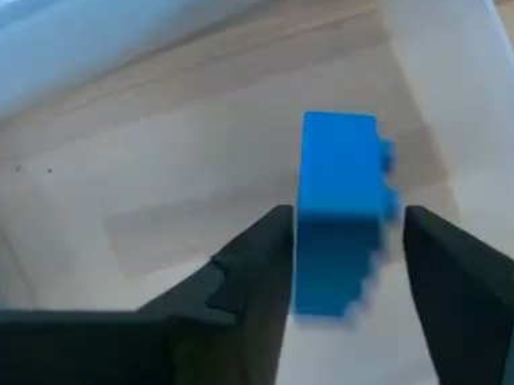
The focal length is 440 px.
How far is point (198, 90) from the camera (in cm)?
16.6
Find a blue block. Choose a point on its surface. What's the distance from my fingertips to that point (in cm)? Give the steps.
Where the fingertips would meet: pixel (355, 228), depth ≈ 11.0 cm
Blue block: pixel (339, 177), depth ≈ 10.4 cm
Forward = object depth − fingertip depth = 10.4 − 11.0 = -0.6 cm
Right of the fingertips ≈ -0.4 cm
Down from the fingertips ≈ -1.3 cm
Total distance = √(forward² + right² + down²) = √((-0.6)² + (-0.4)² + (-1.3)²) = 1.5 cm
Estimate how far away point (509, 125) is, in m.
0.168
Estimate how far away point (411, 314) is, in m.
0.175
